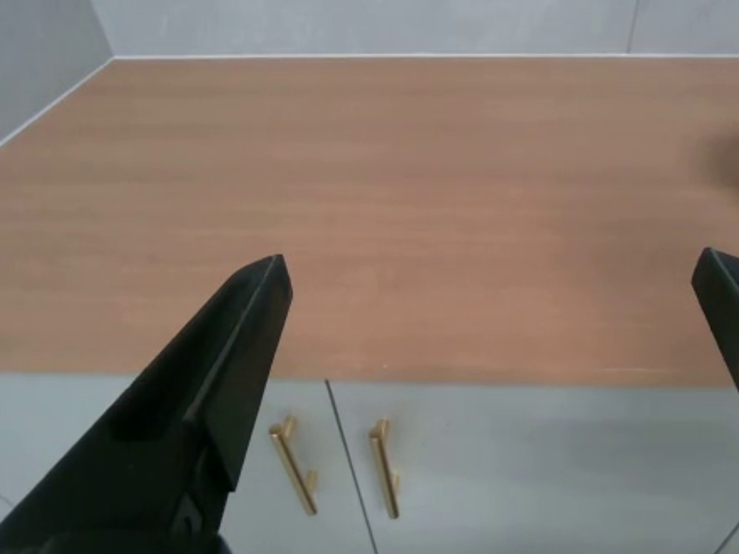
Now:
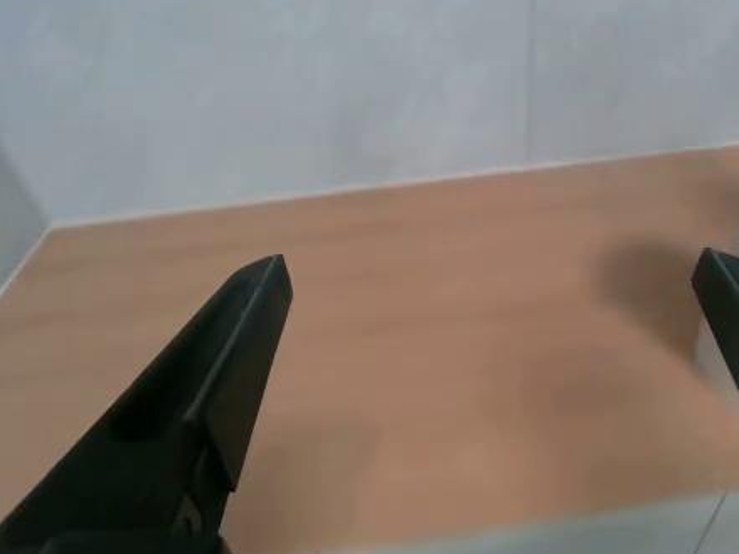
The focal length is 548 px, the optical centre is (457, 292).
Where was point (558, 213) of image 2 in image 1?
[657, 98]
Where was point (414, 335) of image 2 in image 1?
[479, 187]
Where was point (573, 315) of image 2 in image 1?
[666, 189]
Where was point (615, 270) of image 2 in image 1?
[721, 154]
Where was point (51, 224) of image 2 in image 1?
[113, 55]
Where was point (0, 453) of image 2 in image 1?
[20, 240]
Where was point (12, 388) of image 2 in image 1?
[45, 187]
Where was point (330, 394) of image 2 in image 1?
[376, 228]
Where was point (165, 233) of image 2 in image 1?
[225, 76]
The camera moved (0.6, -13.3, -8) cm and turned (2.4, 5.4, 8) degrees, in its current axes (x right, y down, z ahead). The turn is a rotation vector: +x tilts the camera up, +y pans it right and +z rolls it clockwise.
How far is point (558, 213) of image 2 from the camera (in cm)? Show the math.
In image 1: (657, 98)
Lens distortion: small
Without the rotation = (657, 98) rotated by (-2.4, -5.4, -8) degrees = (572, 107)
Disparity in y = 107 - 213 = -106 px
Pixels from centre = 107 - 292 = -185 px
Depth = (focal length * move down - pixels from centre * move ahead) / disparity = (548 * (-13.3) - (-185) * (-8)) / (-106) = (-7288.4 - 1480) / (-106) = -8768.4 / (-106) = 82.7 cm
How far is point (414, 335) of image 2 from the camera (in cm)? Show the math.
In image 1: (479, 187)
Lens distortion: small
Without the rotation = (479, 187) rotated by (-2.4, -5.4, -8) degrees = (414, 212)
Disparity in y = 212 - 335 = -123 px
Pixels from centre = 212 - 292 = -80 px
Depth = (focal length * move down - pixels from centre * move ahead) / disparity = (548 * (-13.3) - (-80) * (-8)) / (-123) = (-7288.4 - 640) / (-123) = -7928.4 / (-123) = 64.5 cm
